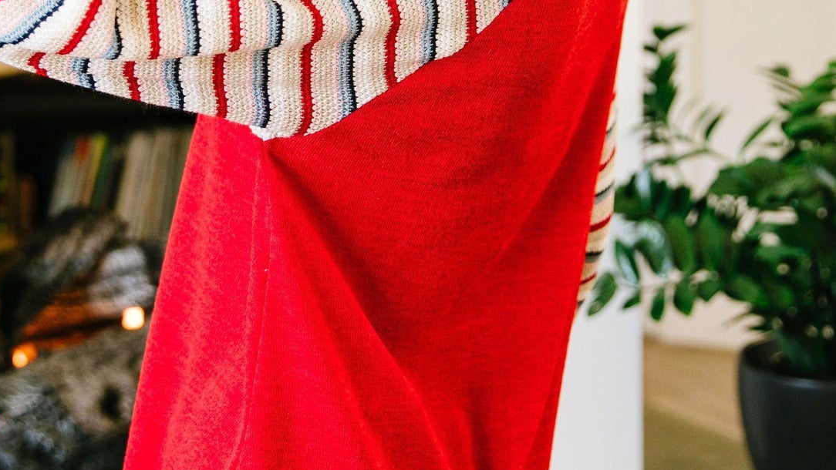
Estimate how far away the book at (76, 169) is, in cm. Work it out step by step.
Edges: (81, 134), (57, 214)
Actual size ≈ 11.8 cm
Apparent size = √((81 − 57)² + (214 − 134)²) = 84 px
Focal length ≈ 1330 px
Distance = focal length × actual size ÷ apparent size = 1330 × 11.8 ÷ 84 = 186.8 cm
